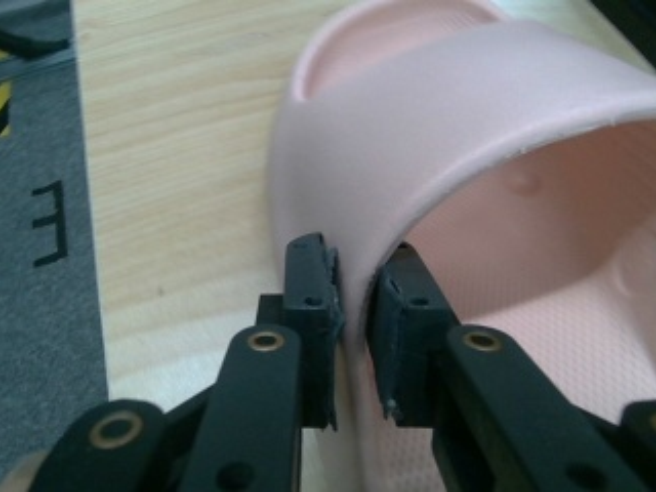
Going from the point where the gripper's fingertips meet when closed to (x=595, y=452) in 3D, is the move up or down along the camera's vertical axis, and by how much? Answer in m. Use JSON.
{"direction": "down", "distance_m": 0.017}

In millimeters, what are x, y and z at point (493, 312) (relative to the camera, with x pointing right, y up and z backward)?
(53, -21, -147)

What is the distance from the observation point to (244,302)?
0.511 ft

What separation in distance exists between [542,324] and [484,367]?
8.7 centimetres

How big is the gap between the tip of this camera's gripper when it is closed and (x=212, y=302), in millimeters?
63

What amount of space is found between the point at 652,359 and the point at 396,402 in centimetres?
8.7

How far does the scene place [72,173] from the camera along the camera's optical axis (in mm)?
904

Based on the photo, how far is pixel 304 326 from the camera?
0.078 metres

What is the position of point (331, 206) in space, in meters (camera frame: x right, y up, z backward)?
(0.001, 0.010, -0.112)

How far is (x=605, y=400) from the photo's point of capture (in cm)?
12.1

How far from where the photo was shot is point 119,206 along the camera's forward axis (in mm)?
175

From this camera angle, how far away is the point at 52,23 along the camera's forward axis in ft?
3.647

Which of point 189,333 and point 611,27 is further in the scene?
point 611,27

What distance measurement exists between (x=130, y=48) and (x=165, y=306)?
142mm

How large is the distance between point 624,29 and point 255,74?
0.167m

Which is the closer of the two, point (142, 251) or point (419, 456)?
point (419, 456)

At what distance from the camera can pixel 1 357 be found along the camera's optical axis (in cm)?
74.2

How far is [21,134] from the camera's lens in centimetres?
95.8

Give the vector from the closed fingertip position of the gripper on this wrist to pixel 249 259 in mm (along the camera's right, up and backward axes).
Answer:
(-32, 2, -50)

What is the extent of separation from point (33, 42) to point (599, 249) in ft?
4.298

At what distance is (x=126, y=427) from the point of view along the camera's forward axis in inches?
2.28

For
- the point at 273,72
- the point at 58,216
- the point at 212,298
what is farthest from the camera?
the point at 58,216

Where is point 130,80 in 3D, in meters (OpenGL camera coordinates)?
(-0.095, 0.079, -0.206)

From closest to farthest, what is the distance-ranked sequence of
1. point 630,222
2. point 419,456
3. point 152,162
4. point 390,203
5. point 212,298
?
point 390,203, point 419,456, point 630,222, point 212,298, point 152,162

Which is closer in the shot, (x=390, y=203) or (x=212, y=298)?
(x=390, y=203)

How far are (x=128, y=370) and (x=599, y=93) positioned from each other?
0.151m

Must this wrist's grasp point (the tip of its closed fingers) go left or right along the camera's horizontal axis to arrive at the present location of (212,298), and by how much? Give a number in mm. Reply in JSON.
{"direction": "left", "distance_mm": 44}
